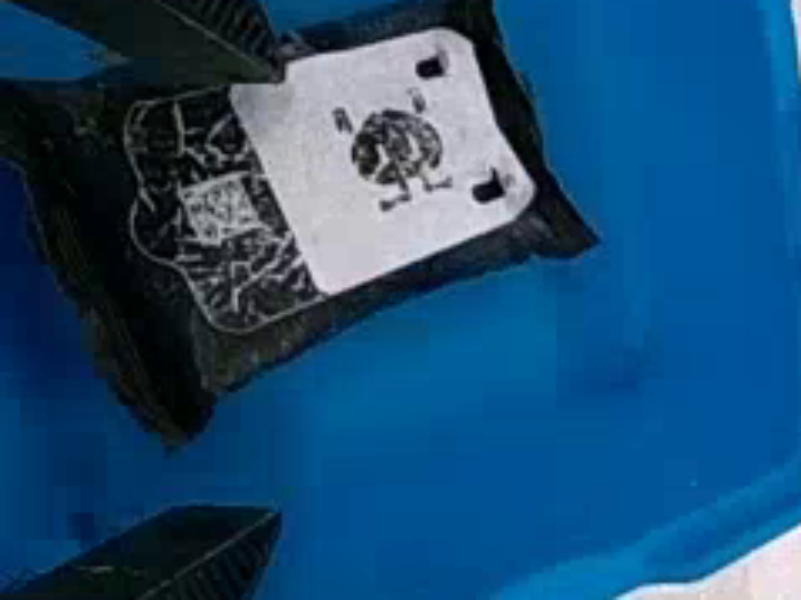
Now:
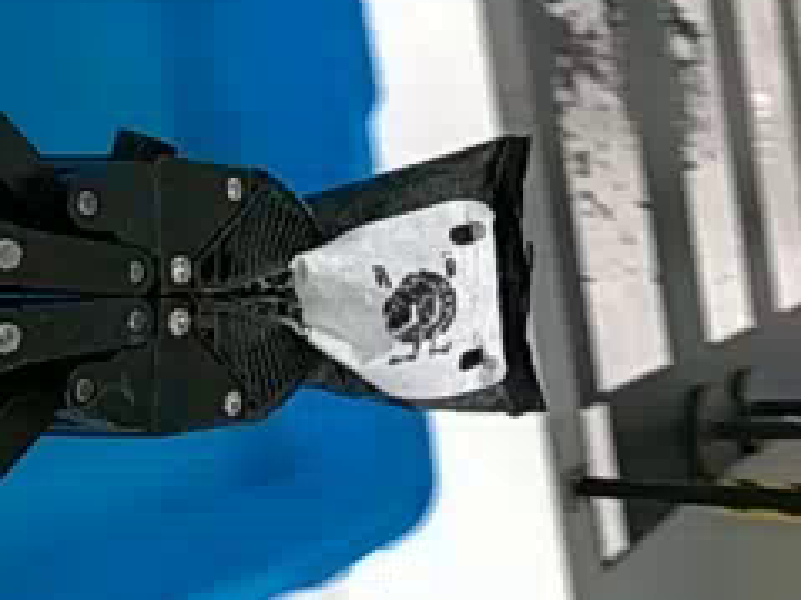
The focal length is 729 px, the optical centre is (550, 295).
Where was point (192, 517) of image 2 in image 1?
[511, 444]
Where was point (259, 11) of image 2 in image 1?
out of view
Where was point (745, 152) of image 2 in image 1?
out of view
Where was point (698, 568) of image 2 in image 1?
out of view
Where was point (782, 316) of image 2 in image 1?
out of view
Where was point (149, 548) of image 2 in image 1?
[458, 482]
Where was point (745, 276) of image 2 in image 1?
out of view
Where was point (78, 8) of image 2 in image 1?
out of view
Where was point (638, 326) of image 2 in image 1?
out of view
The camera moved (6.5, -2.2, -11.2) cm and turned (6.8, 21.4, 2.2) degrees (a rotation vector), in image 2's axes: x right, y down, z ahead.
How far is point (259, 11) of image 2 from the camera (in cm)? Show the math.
Same point in image 1: out of view, so can't triangulate
Depth by eye ~ 33.8 cm
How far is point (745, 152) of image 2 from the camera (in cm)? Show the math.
Same point in image 1: out of view, so can't triangulate
Depth by eye ~ 298.6 cm
